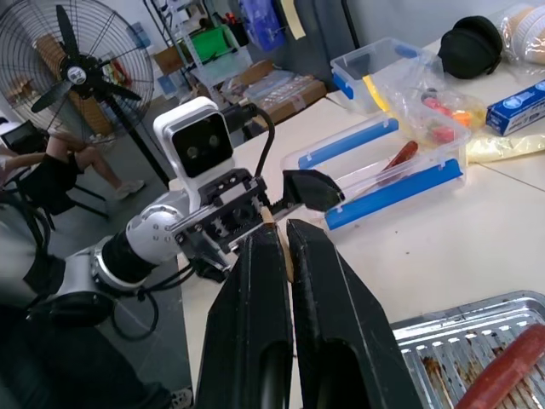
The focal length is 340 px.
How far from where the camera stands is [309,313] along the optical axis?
0.06 meters

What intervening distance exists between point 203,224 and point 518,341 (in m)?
0.23

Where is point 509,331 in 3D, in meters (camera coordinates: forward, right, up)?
(0.245, 0.178, -0.094)

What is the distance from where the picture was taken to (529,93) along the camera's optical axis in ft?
1.37

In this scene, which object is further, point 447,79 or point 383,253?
point 447,79

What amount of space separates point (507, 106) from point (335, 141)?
8.60 inches

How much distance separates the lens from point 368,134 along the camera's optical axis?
0.48 m

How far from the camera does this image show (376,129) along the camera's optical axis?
1.572ft

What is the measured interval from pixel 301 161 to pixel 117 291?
29.0 centimetres

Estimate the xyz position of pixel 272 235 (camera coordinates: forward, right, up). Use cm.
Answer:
(8.4, 0.1, -0.8)

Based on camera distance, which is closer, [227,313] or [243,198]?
[227,313]

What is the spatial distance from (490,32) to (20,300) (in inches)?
28.99

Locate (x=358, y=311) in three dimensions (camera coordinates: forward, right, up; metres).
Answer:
(0.064, 0.017, -0.020)

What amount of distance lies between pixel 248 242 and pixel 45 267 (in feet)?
1.11

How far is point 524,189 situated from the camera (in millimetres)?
357

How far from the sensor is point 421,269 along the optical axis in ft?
1.08

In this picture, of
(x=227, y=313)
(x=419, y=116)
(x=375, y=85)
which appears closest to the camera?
(x=227, y=313)

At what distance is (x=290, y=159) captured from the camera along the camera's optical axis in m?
0.49

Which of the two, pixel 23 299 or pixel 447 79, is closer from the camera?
pixel 23 299

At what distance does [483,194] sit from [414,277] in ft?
0.45

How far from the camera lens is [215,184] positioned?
242 mm

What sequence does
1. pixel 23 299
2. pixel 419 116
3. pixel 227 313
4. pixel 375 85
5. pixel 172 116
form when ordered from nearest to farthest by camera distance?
pixel 227 313 → pixel 172 116 → pixel 23 299 → pixel 419 116 → pixel 375 85

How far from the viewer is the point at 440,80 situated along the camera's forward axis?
57.7 centimetres
